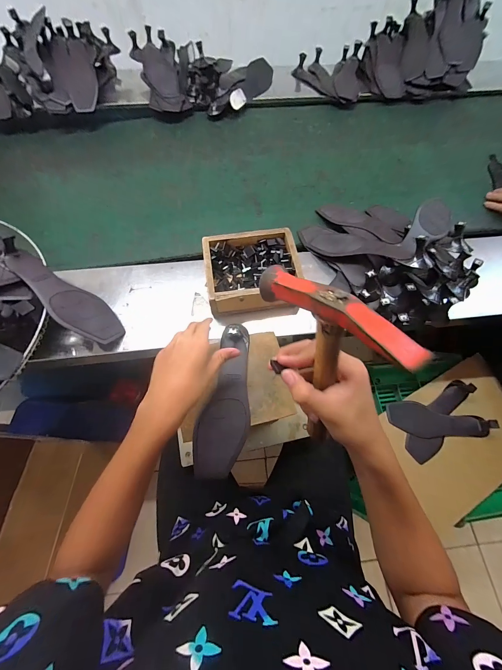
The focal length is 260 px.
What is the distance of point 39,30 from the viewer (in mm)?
728

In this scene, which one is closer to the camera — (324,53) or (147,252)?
(147,252)

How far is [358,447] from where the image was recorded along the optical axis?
267mm

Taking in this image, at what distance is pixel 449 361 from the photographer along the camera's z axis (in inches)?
29.10

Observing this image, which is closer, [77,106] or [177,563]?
[177,563]

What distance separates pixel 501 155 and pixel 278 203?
67.9 centimetres

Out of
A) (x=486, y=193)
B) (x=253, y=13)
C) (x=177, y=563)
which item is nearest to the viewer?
(x=177, y=563)

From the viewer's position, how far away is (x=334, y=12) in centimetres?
128.1

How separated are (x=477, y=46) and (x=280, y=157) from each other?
0.734 meters

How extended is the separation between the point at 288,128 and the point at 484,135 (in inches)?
23.37

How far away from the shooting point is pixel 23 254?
46.0 centimetres

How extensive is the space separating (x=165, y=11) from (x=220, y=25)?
255 millimetres

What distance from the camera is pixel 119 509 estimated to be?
0.301 meters

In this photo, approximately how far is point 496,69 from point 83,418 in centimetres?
204.9

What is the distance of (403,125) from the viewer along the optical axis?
77.8 centimetres

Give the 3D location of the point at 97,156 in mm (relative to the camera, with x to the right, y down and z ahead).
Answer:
(-436, -505, 750)

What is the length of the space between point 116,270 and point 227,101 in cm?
61.8

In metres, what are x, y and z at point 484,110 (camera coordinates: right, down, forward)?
(0.728, -0.699, 0.825)

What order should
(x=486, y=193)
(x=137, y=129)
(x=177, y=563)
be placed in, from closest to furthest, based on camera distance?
(x=177, y=563) → (x=486, y=193) → (x=137, y=129)

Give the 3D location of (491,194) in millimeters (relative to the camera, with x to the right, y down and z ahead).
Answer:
(615, -359, 675)

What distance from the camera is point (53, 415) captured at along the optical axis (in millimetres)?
970

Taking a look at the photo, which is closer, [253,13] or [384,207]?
[384,207]

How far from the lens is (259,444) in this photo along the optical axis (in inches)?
21.54
